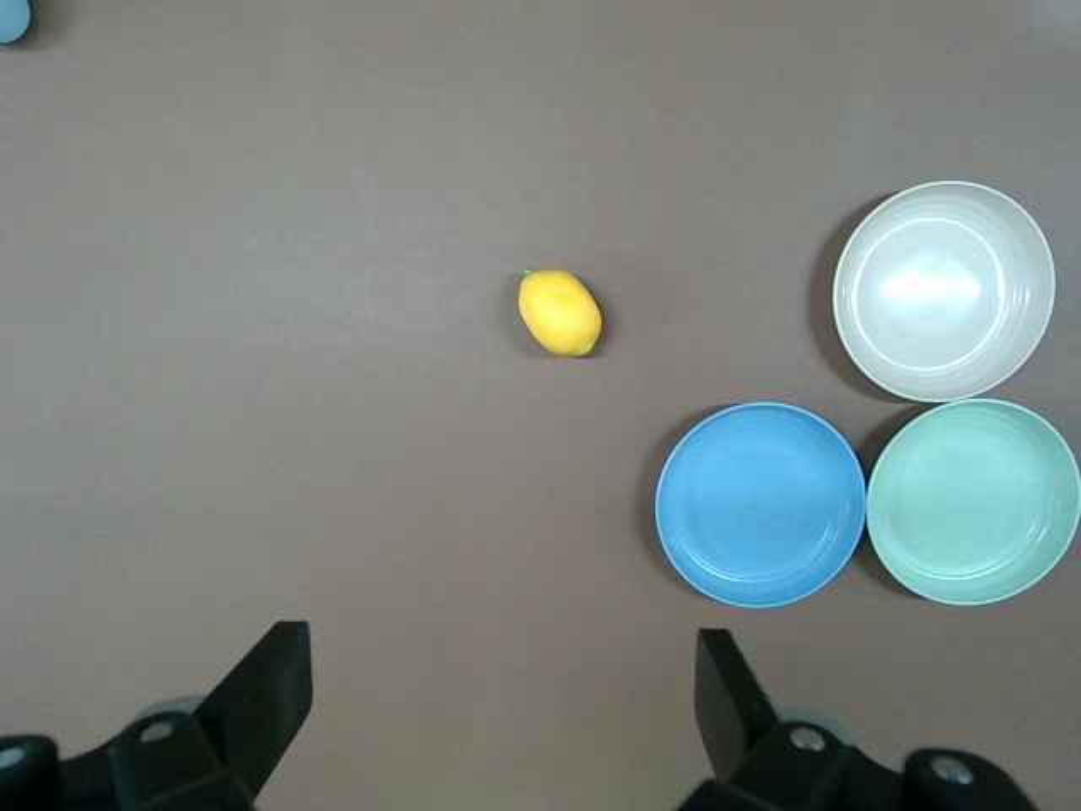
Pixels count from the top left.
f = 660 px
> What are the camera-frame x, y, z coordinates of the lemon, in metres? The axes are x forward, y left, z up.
(0.567, -0.014, 0.086)
